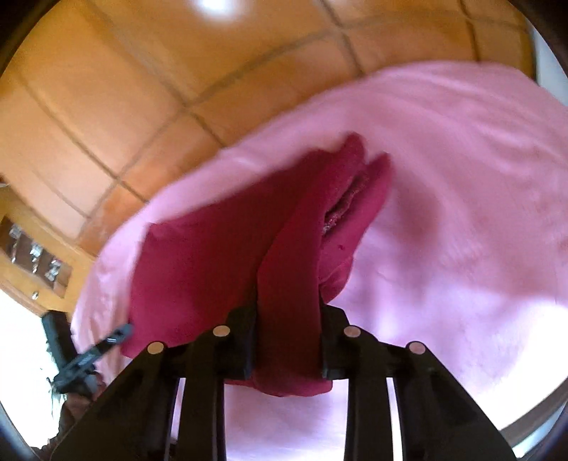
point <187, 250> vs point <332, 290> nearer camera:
Point <332, 290>.
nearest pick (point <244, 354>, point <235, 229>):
Point <244, 354>.
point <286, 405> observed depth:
0.133 m.
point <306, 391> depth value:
0.076 m.
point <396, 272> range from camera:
0.155 m.
